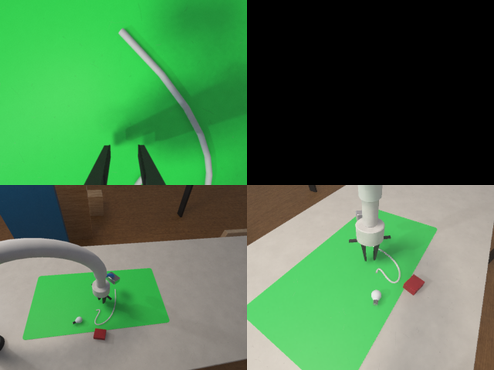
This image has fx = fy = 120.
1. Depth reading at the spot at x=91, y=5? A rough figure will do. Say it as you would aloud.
Ten centimetres
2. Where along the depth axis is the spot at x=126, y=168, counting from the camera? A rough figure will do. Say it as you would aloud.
Fourteen centimetres
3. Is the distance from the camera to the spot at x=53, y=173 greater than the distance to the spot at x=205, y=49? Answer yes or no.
Yes
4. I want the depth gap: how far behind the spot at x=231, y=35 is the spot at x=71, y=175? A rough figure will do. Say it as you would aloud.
Four centimetres
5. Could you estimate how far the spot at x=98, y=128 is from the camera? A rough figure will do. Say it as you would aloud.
Thirteen centimetres
